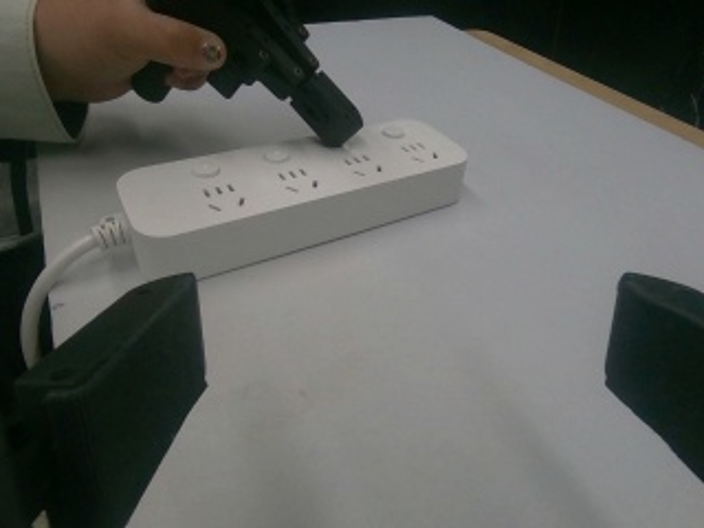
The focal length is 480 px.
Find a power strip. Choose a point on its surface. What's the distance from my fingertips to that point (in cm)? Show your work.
Where the fingertips would meet: pixel (391, 291), depth: about 11.2 cm
Power strip: pixel (225, 210), depth: about 23.6 cm
Ahead = object depth - fingertip depth = 23.6 - 11.2 = 12.4 cm
Right of the fingertips: about -7.2 cm
Down from the fingertips: about -3.3 cm
Straight-line distance = sqrt(ahead^2 + right^2 + down^2) = sqrt(12.4^2 + (-7.2)^2 + (-3.3)^2) = 14.7 cm
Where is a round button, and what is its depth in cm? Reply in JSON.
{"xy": [394, 133], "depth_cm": 31.7}
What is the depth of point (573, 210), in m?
0.33
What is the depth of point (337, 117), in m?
0.28
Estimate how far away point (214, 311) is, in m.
0.23
